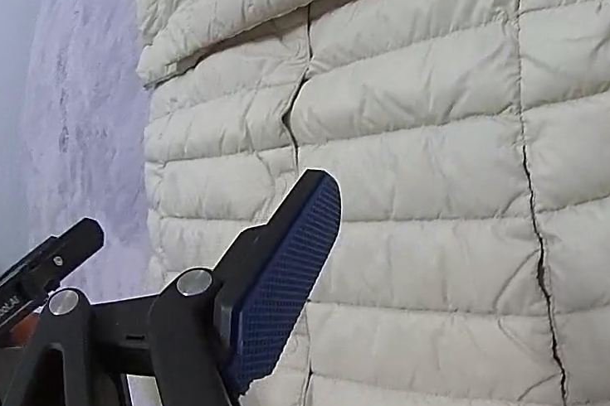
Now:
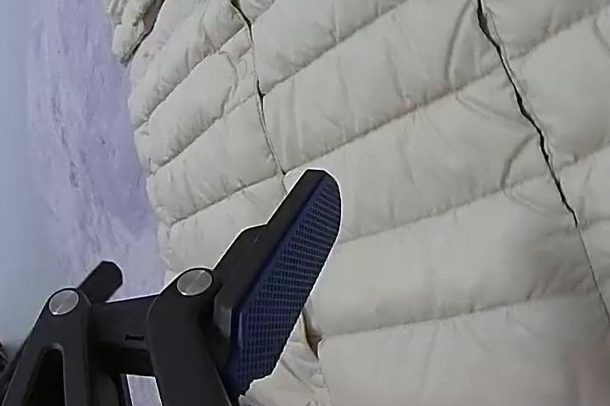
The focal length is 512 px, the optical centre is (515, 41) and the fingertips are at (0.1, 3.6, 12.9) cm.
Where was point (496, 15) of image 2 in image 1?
[555, 274]
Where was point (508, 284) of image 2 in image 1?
out of view
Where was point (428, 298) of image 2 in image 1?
out of view
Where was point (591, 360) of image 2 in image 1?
out of view
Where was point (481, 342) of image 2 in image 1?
out of view
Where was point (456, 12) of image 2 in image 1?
[518, 257]
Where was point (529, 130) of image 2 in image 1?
[555, 371]
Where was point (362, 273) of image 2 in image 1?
out of view
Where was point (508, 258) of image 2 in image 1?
out of view
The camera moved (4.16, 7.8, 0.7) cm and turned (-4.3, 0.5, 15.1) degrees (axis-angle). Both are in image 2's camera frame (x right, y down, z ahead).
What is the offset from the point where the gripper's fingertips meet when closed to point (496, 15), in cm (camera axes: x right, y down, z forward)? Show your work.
Match in image 1: (555, 274)
Lens distortion: too large to triangulate
Depth ≈ 18.0 cm
Right of the camera = (x - centre x) · depth / focal length = (496 - 515) · 18.0 / 512 = -0.7 cm
Down from the camera = (y - centre y) · depth / focal length = (15 - 41) · 18.0 / 512 = -0.9 cm
From the fingertips = (right, down, depth) - fingertips = (-0.7, -0.9, 18.0) - (0.1, 3.6, 12.9) = (-0.8, -4.5, 5.1) cm
Between the fingers? no
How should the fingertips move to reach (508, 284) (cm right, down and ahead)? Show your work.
Match in image 1: out of view, so can't triangulate
Depth ≈ 16.3 cm
Right of the camera ≈ -0.2 cm
Down from the camera ≈ 8.5 cm
From the fingertips = (right, down, depth) - fingertips = (-0.2, 8.5, 16.3) - (0.1, 3.6, 12.9) = (-0.3, 4.9, 3.4) cm
Between the fingers? no
